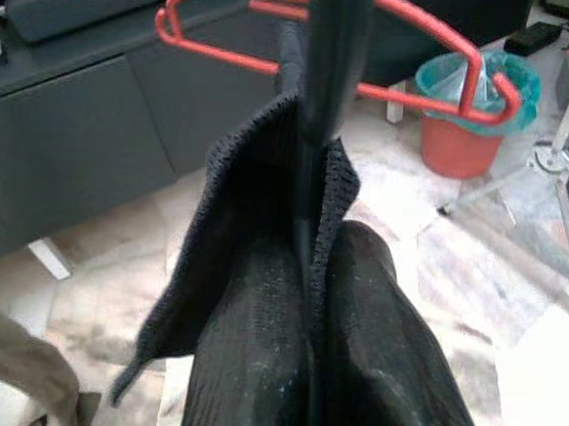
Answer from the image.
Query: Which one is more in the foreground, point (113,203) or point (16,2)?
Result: point (16,2)
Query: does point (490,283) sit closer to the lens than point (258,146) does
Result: no
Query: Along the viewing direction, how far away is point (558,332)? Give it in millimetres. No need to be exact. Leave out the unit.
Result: 797
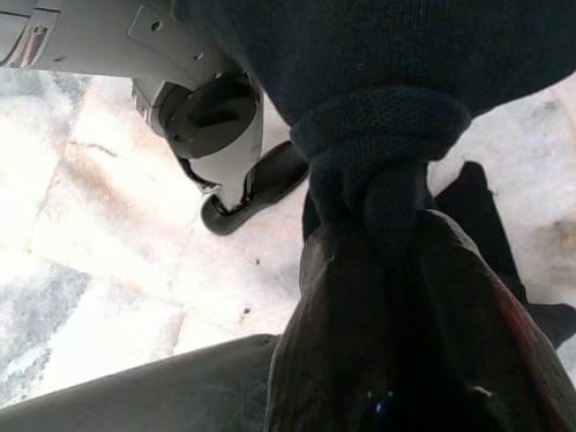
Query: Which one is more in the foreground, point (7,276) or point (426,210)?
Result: point (426,210)
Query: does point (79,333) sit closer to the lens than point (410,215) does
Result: no
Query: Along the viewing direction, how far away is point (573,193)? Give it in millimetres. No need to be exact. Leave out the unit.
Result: 587
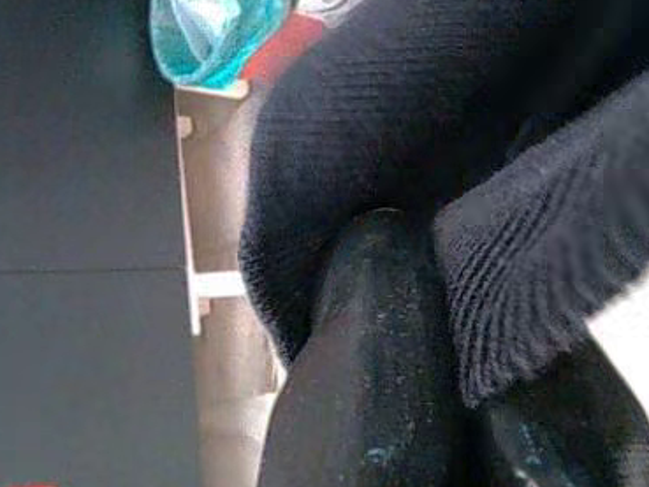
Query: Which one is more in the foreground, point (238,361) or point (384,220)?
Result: point (384,220)
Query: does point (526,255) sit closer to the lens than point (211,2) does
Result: yes
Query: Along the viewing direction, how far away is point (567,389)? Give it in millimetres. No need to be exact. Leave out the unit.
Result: 60
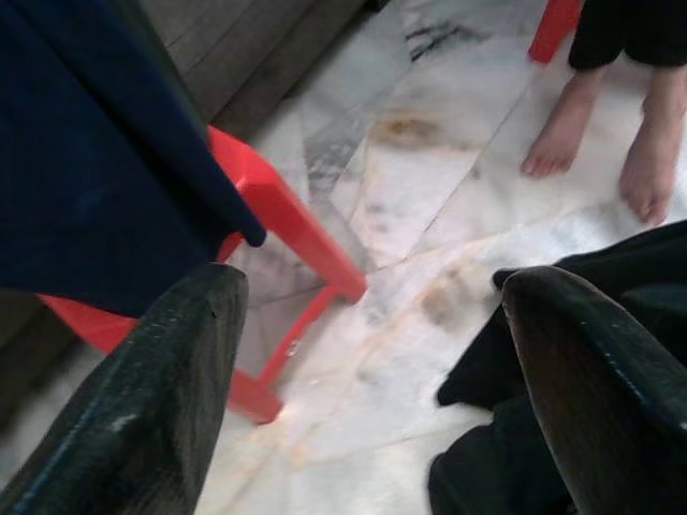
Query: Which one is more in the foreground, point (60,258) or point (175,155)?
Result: point (60,258)
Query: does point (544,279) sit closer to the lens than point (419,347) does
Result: yes
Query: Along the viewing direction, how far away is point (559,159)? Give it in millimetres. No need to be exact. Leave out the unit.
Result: 823
